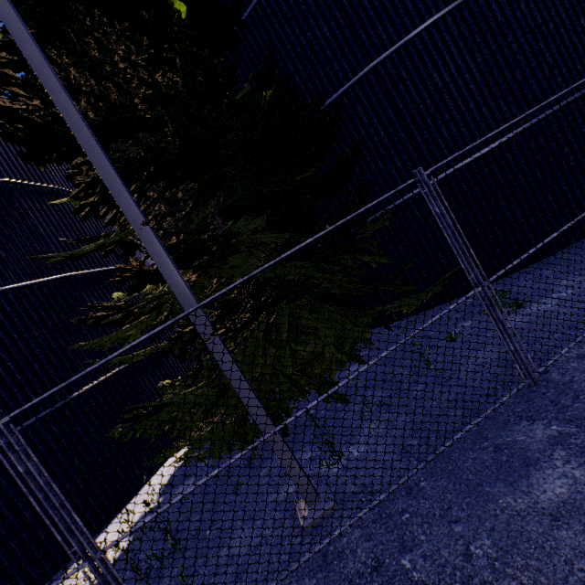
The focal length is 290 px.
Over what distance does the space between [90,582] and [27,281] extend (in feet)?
24.7

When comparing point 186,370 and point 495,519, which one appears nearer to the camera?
point 495,519

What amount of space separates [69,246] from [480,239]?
1165 centimetres

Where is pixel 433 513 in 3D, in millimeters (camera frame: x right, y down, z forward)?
(1462, 2285, 3027)

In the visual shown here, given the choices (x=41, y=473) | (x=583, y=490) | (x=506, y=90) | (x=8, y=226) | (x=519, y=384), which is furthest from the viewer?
(x=8, y=226)

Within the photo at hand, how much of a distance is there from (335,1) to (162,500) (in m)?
12.0

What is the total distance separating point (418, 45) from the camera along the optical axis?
669cm

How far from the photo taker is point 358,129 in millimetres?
7418

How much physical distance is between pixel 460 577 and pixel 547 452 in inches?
58.4

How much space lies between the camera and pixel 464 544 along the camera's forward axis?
2648mm

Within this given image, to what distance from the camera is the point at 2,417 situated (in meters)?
2.74

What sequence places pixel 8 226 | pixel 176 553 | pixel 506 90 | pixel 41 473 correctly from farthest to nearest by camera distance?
pixel 8 226 → pixel 506 90 → pixel 176 553 → pixel 41 473

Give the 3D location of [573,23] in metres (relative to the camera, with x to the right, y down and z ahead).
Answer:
(6.25, -5.99, 6.51)

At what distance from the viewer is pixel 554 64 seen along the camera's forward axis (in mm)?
6527

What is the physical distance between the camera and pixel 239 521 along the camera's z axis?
4.49 m

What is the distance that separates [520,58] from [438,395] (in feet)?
24.9

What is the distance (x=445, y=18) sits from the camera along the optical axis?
6.52 meters

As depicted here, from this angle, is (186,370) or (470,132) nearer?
(470,132)

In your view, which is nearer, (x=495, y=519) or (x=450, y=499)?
(x=495, y=519)

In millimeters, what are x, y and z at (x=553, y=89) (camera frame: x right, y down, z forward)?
(5848, -4558, 6555)

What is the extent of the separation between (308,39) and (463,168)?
4.97 m

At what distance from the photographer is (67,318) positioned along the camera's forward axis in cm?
797

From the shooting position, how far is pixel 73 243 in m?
9.19
